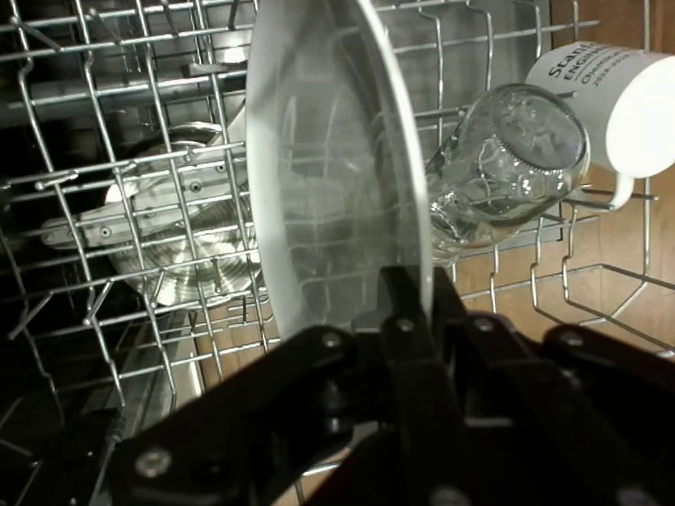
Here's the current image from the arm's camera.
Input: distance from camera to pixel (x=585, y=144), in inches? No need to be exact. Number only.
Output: 12
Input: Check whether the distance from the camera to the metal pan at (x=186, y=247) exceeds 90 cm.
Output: No.
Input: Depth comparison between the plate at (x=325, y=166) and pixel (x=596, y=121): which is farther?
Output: pixel (x=596, y=121)
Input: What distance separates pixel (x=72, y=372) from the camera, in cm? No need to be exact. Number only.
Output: 42
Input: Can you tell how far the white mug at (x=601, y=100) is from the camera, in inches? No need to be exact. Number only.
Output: 14
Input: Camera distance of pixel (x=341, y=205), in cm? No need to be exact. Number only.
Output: 22
